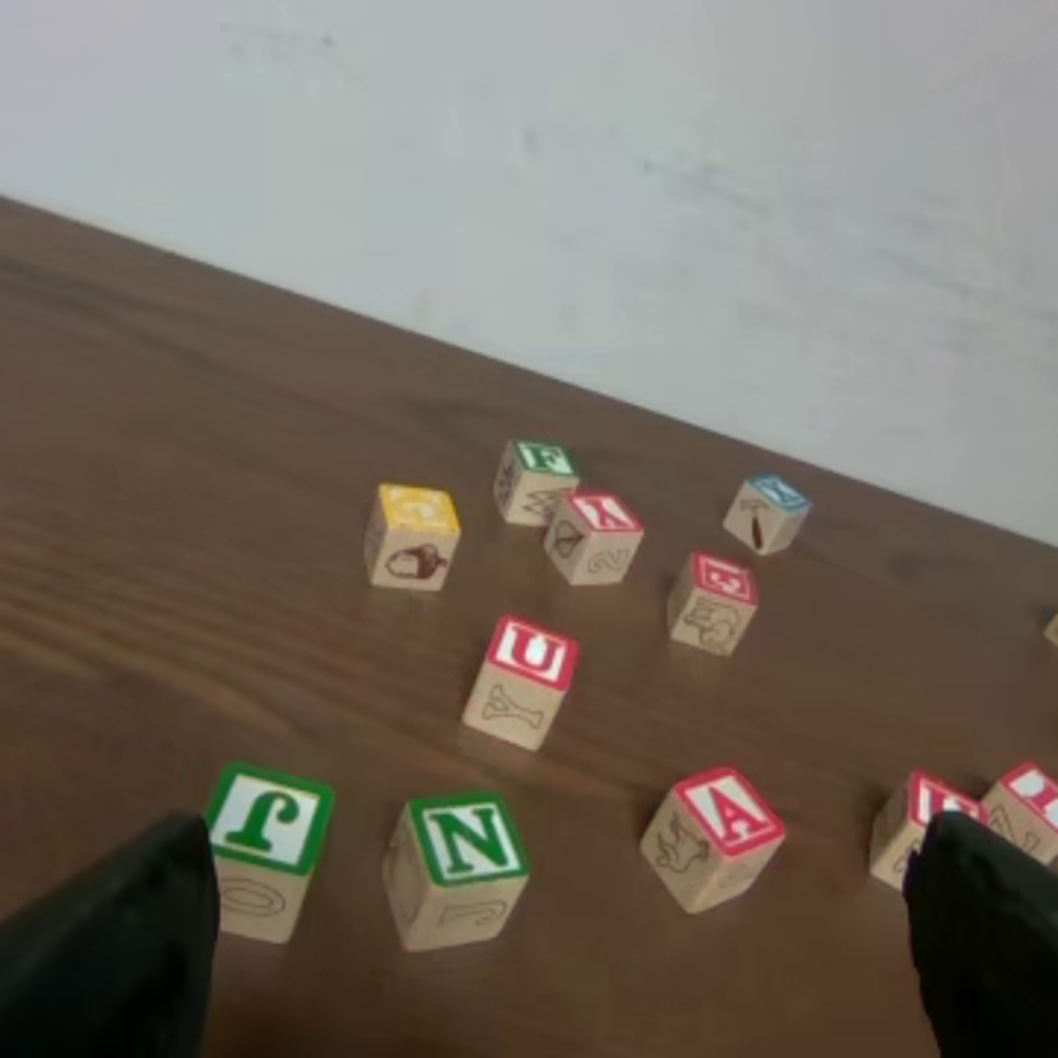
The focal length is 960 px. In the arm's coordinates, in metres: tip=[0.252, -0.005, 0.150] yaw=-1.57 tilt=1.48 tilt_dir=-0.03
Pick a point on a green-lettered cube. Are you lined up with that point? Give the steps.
Green-lettered cube: pixel (271, 809)
Going straight down, the gripper lands: below the image
Error right in the image ~ -0.031 m
Error up in the image ~ 0.111 m
Image right, in the arm's axes = (cos(yaw), sin(yaw)) = (cos(-1.57), sin(-1.57)) = (0.001, -1.000)
Image up, in the arm's axes = (-sin(yaw), cos(yaw)) = (1.000, 0.001)
Move = error right * image right + error up * image up = -0.031 * (0.001, -1.000) + 0.111 * (1.000, 0.001) = (0.111, 0.031) m
Goal = tip + move = (0.252, -0.005) + (0.111, 0.031) = (0.363, 0.026) m
Length of the move = sqrt(0.111**2 + 0.031**2) = 0.115 m
Lined up (within 0.02 m)? 0.115 >= 0.02, so no
